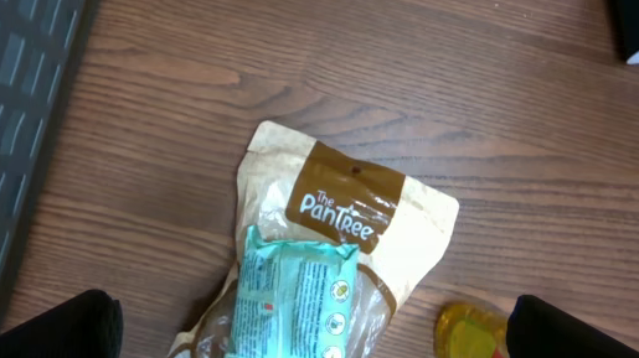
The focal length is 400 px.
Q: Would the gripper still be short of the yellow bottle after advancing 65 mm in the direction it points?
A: Yes.
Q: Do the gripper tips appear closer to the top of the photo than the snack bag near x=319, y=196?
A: No.
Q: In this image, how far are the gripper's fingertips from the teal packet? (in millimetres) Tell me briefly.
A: roughly 157 mm
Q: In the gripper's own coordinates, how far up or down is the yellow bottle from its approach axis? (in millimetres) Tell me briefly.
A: A correction of 138 mm down.
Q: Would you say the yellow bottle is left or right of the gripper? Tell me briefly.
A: Should be right.
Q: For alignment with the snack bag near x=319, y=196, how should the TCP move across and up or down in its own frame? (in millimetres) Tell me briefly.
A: Shift 8 mm to the right and 61 mm down.
